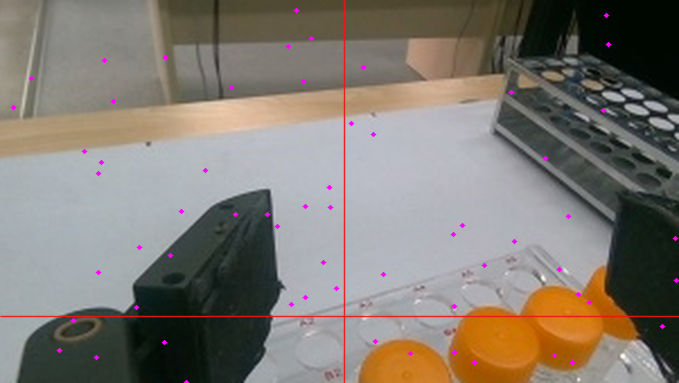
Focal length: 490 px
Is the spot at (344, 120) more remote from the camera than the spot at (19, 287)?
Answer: yes
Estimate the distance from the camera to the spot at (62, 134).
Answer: That's 444 mm.
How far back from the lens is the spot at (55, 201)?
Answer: The camera is 338 mm from the spot at (55, 201).
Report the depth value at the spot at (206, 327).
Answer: The camera is 69 mm from the spot at (206, 327).
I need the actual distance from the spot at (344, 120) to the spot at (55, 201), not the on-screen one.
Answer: 237 mm or so.
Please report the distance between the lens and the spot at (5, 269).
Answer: 287 mm.
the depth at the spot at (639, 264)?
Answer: Somewhere near 85 mm.
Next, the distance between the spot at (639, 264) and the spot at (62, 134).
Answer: My estimate is 465 mm.
